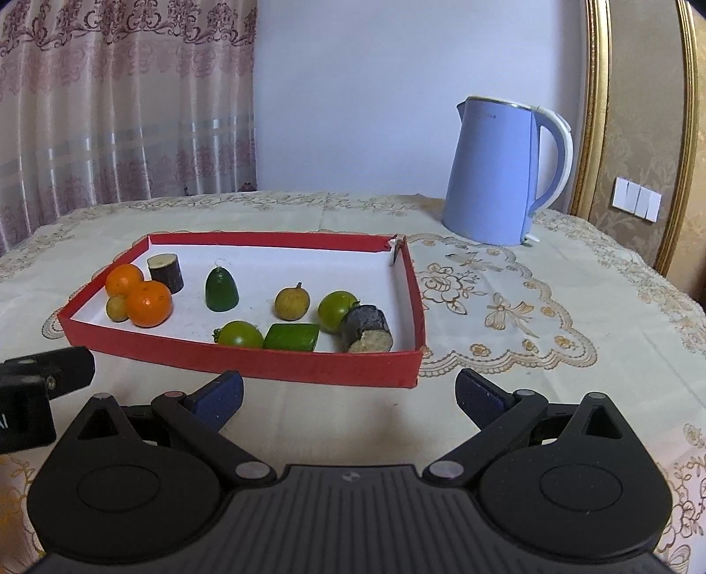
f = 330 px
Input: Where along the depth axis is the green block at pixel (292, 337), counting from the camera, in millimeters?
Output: 219 millimeters
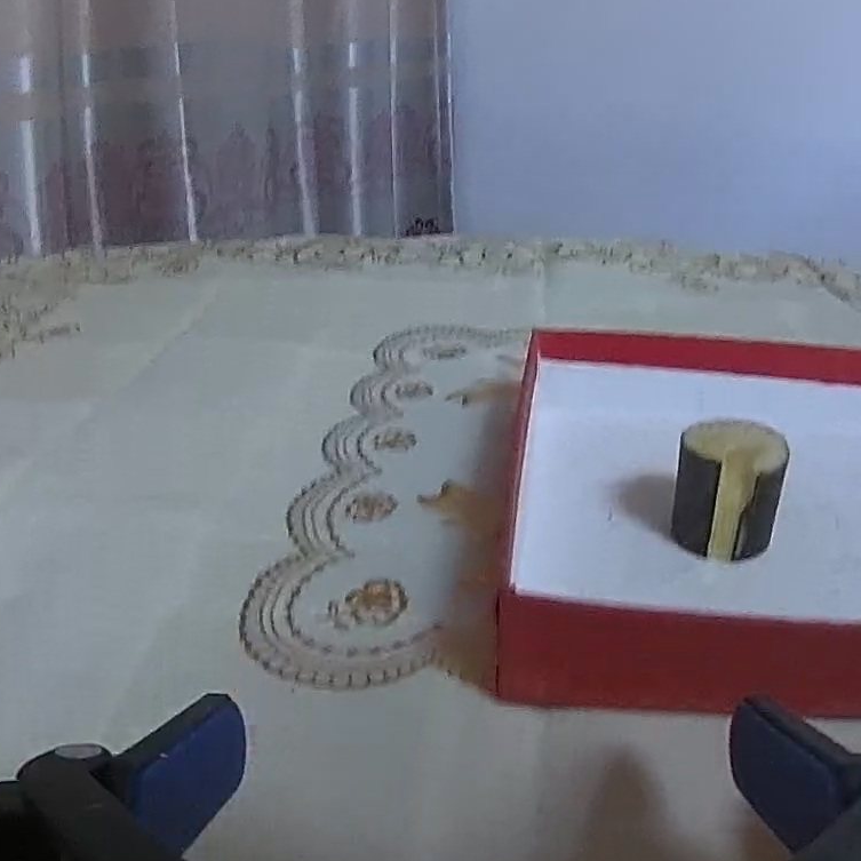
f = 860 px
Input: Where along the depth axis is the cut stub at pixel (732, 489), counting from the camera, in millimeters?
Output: 248 millimeters
